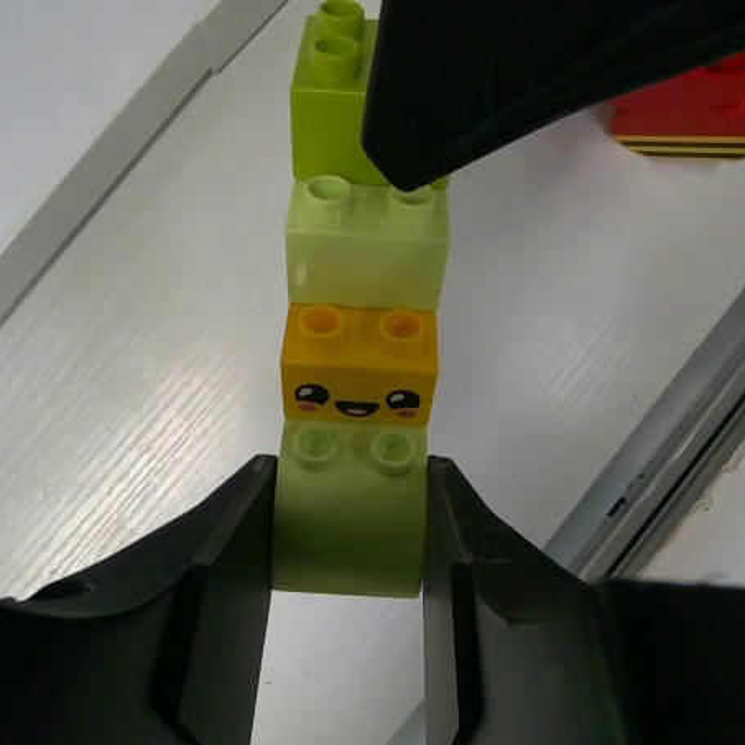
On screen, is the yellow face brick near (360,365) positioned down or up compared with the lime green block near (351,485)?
up

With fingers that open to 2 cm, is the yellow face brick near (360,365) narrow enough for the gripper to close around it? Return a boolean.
False

